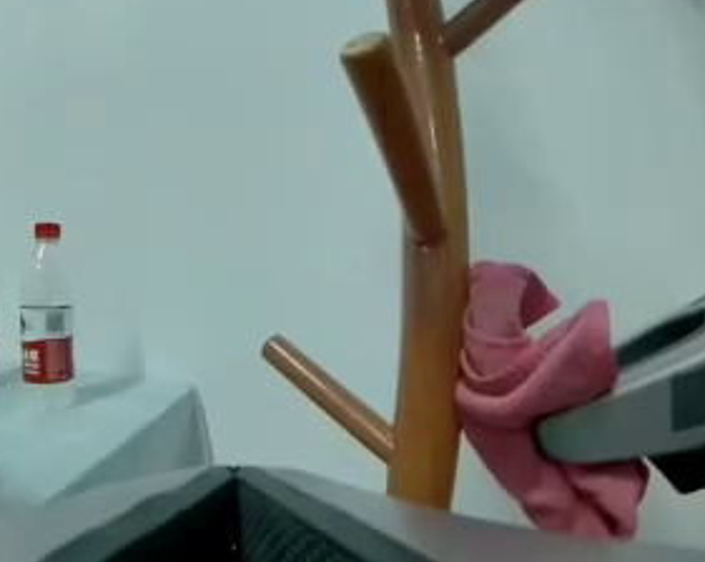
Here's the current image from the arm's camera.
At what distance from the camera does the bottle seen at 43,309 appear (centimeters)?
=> 30.7 cm
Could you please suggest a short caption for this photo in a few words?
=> Gripper holding pink cloth by wooden rack
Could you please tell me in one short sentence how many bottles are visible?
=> There is one bottle visible.
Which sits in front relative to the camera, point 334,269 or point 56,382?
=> Point 56,382
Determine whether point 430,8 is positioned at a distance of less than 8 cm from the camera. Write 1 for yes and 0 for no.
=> 0
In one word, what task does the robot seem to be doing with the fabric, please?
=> Hanging
